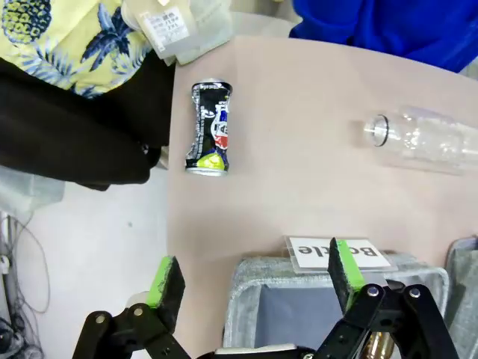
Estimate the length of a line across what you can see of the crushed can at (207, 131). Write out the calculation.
Physical size ≈ 10.9 cm
Edge pixels: (206, 175), (210, 81)
Size in the image = √((210 − 206)² + (175 − 81)²) = 94 px
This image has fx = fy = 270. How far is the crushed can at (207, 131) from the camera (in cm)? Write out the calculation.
Distance from the camera = focal length × physical size ÷ size in the image = 270 × 10.9 ÷ 94 = 31.3 cm
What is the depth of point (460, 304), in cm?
27.3
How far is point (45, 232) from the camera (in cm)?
112.4
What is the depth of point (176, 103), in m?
0.353
